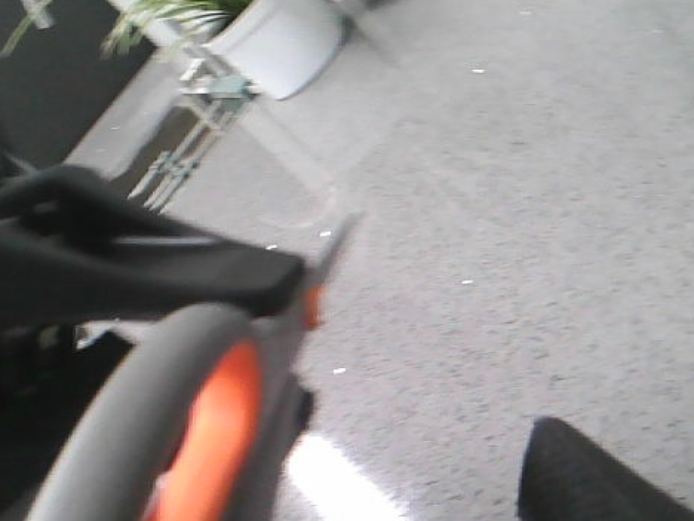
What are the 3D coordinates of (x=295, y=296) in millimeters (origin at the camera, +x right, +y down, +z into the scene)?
(-10, 7, 142)

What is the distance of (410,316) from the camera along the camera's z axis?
0.498 m

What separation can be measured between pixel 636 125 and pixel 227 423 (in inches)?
17.12

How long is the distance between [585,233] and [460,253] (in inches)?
3.64

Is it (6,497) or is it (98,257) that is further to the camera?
(6,497)

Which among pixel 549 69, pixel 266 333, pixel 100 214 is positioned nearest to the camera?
pixel 266 333

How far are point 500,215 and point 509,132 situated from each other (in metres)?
0.089

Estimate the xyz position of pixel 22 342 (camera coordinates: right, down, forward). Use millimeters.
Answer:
(-74, 19, 164)

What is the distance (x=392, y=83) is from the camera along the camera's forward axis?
768mm

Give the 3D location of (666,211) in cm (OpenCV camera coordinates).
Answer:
(17.5, -2.7, 40.6)

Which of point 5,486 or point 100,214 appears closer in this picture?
point 100,214

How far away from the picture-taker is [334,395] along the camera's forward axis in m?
0.500

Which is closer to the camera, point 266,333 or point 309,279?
point 266,333

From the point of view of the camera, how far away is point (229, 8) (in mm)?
869

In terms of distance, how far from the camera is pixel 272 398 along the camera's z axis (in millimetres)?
110

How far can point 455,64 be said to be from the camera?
0.692m

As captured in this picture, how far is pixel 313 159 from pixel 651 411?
0.514 m

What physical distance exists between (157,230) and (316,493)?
34.0 cm

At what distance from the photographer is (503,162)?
1.765 feet

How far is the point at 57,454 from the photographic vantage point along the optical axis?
0.548 feet

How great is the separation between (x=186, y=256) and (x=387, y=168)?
20.44 inches

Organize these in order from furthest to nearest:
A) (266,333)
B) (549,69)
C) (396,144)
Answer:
(396,144) → (549,69) → (266,333)

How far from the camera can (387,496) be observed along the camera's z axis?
1.345ft
